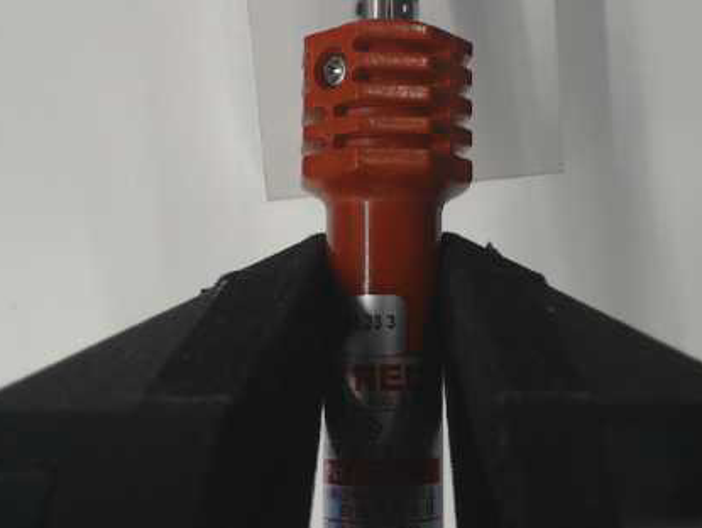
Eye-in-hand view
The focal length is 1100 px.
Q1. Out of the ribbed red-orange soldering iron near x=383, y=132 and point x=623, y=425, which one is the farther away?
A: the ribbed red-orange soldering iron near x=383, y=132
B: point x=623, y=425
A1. A: the ribbed red-orange soldering iron near x=383, y=132

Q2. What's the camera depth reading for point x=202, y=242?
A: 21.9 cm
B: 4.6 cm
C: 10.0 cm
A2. A: 21.9 cm

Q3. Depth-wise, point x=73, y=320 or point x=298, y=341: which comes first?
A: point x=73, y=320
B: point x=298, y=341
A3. B: point x=298, y=341

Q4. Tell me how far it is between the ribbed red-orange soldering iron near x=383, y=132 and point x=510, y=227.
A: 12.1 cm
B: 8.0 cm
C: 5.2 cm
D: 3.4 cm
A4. B: 8.0 cm

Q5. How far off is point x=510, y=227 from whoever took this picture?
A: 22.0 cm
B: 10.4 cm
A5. A: 22.0 cm

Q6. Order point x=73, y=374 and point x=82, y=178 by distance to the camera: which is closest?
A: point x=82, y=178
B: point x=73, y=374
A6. B: point x=73, y=374

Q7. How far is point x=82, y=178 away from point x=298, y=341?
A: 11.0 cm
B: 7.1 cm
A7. A: 11.0 cm

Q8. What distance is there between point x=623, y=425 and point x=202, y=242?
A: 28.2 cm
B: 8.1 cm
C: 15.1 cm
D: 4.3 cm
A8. C: 15.1 cm

